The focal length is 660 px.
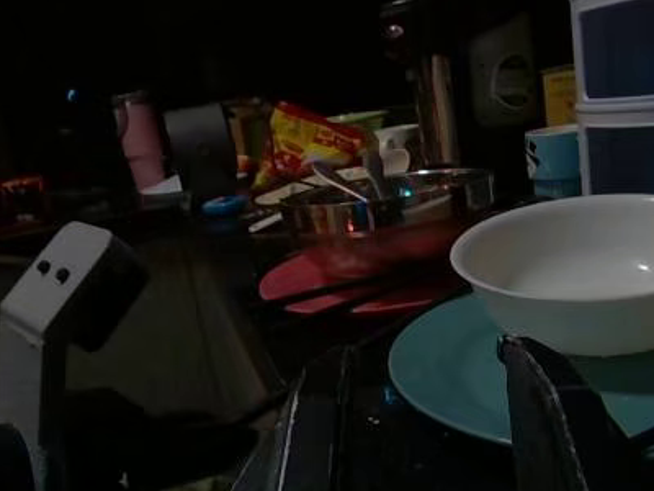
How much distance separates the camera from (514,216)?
0.41m

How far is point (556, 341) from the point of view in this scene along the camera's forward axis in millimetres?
301

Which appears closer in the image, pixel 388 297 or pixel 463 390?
pixel 463 390

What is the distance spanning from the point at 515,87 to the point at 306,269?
417mm

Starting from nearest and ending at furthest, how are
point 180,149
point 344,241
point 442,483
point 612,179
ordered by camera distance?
point 442,483, point 344,241, point 612,179, point 180,149

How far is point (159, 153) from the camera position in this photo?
4.560ft

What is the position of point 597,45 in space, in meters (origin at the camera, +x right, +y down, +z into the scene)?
(0.240, -0.178, 0.571)

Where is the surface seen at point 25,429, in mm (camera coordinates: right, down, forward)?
(-118, 72, 265)

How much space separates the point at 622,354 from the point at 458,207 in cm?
20.1

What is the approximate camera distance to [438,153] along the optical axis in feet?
2.79

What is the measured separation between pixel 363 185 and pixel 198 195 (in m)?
0.60

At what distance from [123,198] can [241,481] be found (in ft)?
4.15

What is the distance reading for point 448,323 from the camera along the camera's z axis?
1.258 ft

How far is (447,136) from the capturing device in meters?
0.84

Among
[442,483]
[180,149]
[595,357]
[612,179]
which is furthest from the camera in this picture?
[180,149]

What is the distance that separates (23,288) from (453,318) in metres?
0.23

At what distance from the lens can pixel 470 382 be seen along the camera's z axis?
0.32 metres

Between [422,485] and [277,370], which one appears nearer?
[422,485]

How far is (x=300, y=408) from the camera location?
8.4cm

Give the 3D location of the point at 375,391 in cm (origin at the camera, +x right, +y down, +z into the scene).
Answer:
(2.5, 7.6, 33.9)

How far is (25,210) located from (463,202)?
989 mm

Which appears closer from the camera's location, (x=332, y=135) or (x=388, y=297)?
(x=388, y=297)

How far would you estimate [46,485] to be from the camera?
258mm
